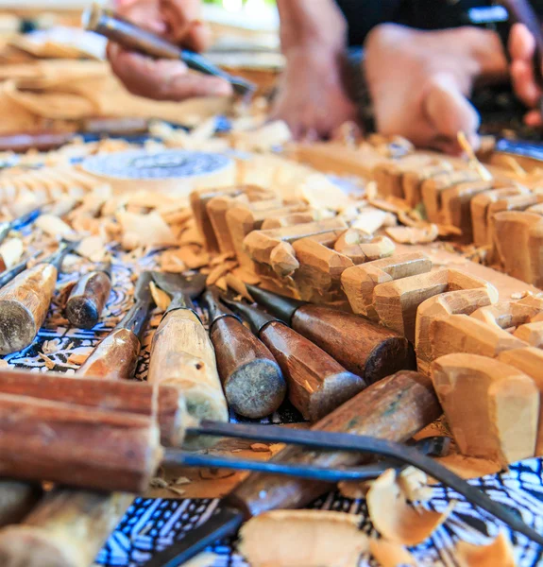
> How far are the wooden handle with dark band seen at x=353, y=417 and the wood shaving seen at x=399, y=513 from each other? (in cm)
approximately 4.2cm
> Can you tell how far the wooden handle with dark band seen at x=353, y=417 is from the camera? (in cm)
approximately 34.0cm
